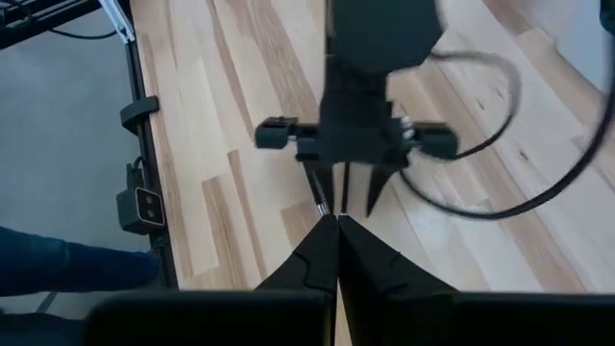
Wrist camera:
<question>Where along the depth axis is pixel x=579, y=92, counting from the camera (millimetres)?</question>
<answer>359 mm.</answer>
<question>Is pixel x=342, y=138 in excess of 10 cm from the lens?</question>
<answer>Yes.</answer>
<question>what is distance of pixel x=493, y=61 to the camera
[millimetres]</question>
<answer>391 mm.</answer>
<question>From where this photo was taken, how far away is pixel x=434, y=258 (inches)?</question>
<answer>12.8 in.</answer>
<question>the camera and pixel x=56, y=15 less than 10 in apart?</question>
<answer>No.</answer>
